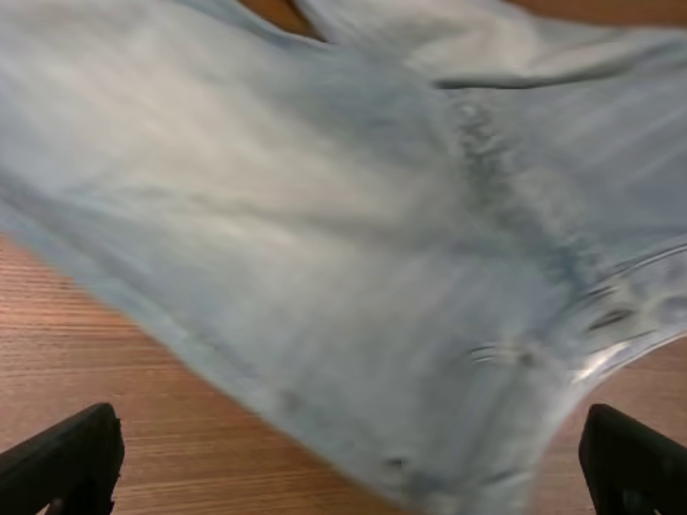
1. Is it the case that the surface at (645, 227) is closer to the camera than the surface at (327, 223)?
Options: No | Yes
No
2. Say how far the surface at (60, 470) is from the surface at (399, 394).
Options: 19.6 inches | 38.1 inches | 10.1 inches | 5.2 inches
10.1 inches
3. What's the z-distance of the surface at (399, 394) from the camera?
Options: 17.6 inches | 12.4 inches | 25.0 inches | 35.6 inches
12.4 inches
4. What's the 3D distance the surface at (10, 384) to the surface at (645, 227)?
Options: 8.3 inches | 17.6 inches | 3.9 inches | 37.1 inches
17.6 inches
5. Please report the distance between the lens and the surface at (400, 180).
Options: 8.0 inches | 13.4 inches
13.4 inches
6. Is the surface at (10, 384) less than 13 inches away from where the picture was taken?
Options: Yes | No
Yes
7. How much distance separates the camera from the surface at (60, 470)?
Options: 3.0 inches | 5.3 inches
3.0 inches
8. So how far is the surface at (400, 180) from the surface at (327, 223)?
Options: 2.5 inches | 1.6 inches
2.5 inches
